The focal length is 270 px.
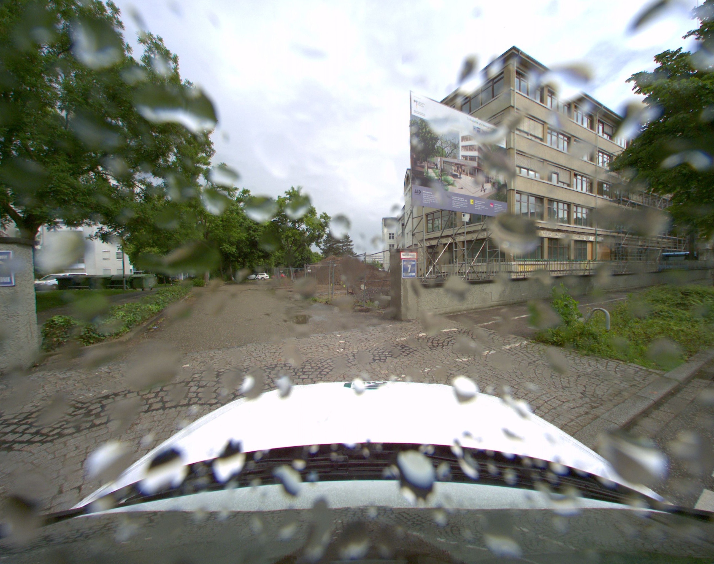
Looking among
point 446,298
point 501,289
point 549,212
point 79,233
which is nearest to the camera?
point 446,298

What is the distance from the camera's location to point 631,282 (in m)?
15.7

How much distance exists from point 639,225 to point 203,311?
169ft

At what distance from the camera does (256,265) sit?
2358 inches

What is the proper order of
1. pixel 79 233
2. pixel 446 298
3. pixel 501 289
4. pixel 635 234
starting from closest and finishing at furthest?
pixel 446 298 < pixel 501 289 < pixel 635 234 < pixel 79 233

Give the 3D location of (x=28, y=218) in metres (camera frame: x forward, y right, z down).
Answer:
(13.54, -16.92, -3.11)

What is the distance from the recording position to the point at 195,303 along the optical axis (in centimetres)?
1269

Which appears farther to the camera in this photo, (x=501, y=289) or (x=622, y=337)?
(x=501, y=289)

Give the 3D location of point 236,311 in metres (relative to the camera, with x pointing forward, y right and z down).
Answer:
(9.84, -4.63, 1.13)

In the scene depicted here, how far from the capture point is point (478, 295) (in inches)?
358

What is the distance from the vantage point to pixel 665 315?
629cm

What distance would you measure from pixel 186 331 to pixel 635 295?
1244 centimetres

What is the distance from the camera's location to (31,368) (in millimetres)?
4014

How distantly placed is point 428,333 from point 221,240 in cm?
3142

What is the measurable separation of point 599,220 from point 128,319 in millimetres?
45369

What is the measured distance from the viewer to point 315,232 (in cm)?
3030

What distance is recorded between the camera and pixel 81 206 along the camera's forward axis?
850 cm

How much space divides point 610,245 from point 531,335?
4327 cm

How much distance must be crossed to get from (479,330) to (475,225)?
25.1 metres

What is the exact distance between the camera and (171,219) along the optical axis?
12679mm

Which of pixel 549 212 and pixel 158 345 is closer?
pixel 158 345

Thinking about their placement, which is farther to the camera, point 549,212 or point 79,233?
point 79,233

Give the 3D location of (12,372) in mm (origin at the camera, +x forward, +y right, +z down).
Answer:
(3868, -5066, 1312)
